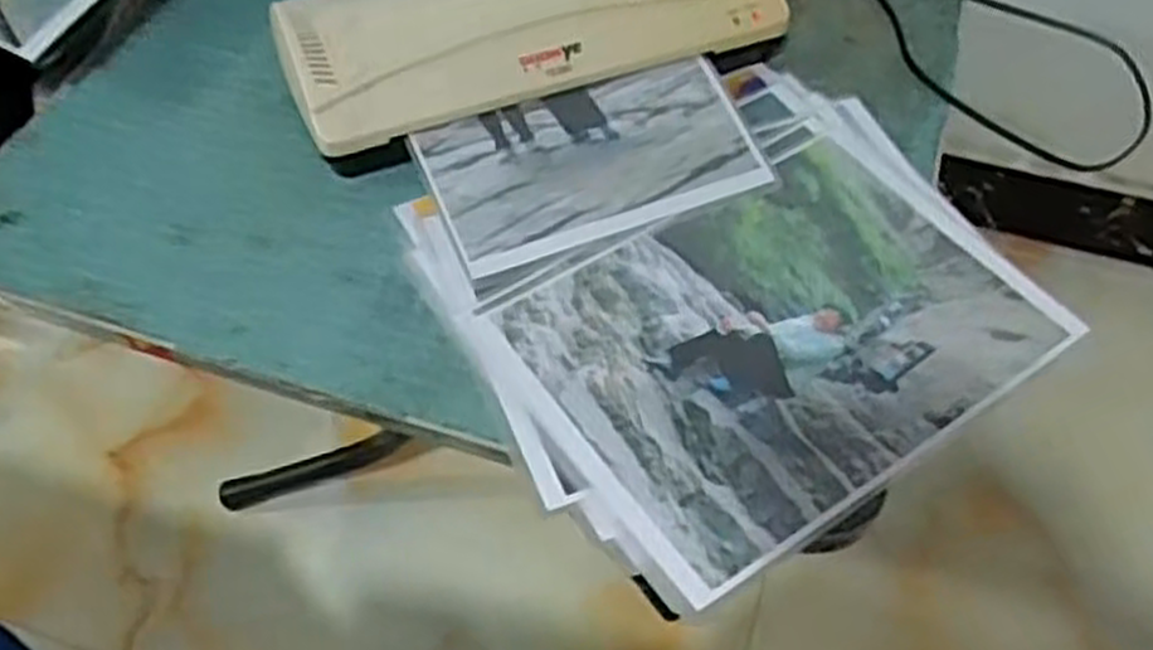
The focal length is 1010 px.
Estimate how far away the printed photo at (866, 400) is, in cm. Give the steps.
Opposite edges: (579, 486), (953, 239)
Real size ≈ 26.1 cm
Size in pixels = √((953 - 579)² + (486 - 239)²) = 448 px
Depth = focal length × real size / size in pixels = 1010 × 26.1 / 448 = 58.8 cm
